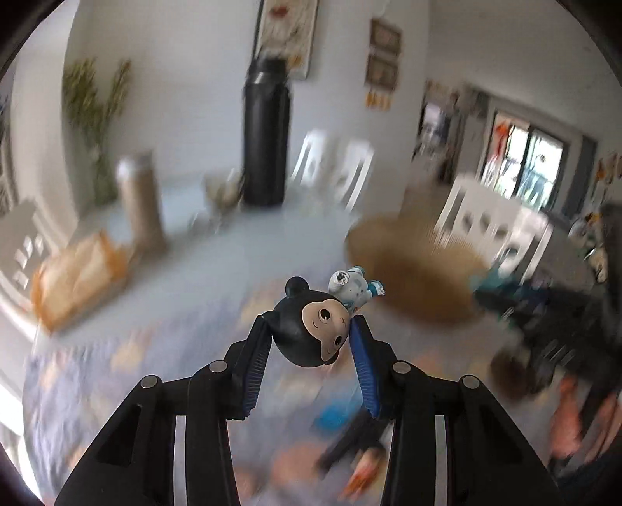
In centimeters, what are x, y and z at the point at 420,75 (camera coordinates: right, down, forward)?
(76.1, -124.6, 112.3)

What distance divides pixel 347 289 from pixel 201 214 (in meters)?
0.515

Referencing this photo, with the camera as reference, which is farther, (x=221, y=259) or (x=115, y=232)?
(x=115, y=232)

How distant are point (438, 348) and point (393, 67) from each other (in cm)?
148.4

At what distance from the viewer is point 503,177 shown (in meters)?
3.599

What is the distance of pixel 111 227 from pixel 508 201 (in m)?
1.120

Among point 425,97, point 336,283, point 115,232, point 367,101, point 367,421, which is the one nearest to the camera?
point 336,283

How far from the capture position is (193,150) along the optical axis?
783 mm

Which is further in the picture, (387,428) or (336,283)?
(387,428)

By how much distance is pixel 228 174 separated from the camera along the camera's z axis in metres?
0.576

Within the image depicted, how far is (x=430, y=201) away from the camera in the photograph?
11.154ft

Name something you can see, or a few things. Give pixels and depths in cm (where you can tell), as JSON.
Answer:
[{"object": "tissue pack", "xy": [78, 276]}, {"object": "bowl", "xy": [412, 273], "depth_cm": 41.9}, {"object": "patterned cloth", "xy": [128, 362], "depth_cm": 21.4}, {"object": "monkey figurine", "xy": [299, 339], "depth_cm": 10.3}, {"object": "beige tumbler", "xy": [142, 202], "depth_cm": 32.8}]

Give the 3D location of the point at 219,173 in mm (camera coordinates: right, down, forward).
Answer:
(-236, -231, 579)

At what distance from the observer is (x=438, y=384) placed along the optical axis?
68 mm

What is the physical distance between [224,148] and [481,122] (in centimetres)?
520.6

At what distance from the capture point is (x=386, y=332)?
0.306 metres

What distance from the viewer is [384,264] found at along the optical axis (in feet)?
1.381

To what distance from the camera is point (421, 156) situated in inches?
141.86
